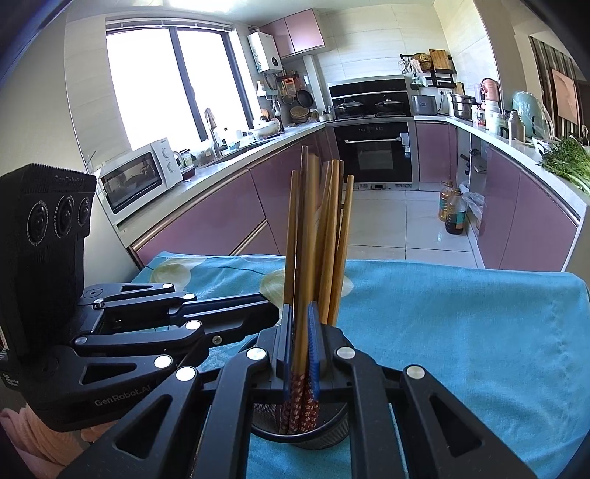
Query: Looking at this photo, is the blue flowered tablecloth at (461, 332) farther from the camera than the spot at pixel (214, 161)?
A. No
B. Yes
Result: A.
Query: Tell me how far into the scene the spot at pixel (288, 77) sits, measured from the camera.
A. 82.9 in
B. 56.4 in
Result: A.
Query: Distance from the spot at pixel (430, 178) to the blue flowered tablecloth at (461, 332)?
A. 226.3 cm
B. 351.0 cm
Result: A.
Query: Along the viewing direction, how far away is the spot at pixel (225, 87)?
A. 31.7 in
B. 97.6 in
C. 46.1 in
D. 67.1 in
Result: D.
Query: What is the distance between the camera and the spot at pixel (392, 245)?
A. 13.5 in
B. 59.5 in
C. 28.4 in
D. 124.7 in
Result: B.
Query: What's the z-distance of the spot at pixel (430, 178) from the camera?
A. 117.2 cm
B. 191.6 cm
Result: B.
